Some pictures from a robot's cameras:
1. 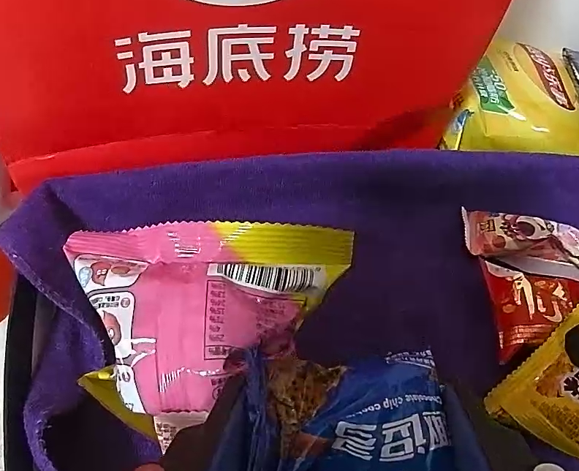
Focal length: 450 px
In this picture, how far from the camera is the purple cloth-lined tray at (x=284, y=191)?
21.3 cm
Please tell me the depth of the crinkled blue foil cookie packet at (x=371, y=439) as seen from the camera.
9.7 cm
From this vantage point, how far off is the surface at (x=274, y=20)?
15.5 cm
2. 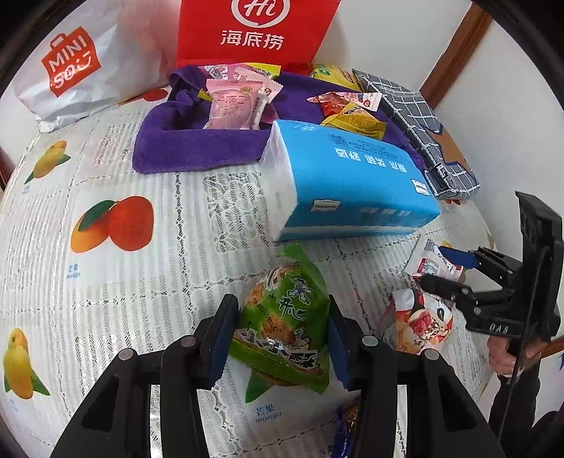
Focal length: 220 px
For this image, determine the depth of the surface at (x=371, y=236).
19.5 cm
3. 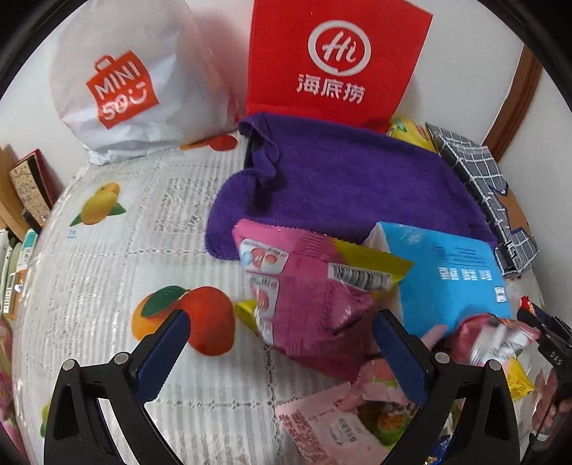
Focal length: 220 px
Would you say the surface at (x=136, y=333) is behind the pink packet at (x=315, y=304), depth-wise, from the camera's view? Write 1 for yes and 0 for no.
1
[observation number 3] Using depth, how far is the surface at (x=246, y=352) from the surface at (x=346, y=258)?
9.1 cm
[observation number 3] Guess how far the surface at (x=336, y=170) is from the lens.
25.9 cm
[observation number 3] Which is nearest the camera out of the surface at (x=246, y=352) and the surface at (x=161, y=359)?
the surface at (x=161, y=359)
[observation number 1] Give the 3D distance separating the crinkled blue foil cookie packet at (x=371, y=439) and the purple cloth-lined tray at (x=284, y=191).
13.7 cm
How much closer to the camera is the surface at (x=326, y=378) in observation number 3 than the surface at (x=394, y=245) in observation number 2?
6.7 cm
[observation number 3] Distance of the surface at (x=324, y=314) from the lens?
10.4 cm
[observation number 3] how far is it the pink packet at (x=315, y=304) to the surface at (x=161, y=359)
7.6 cm
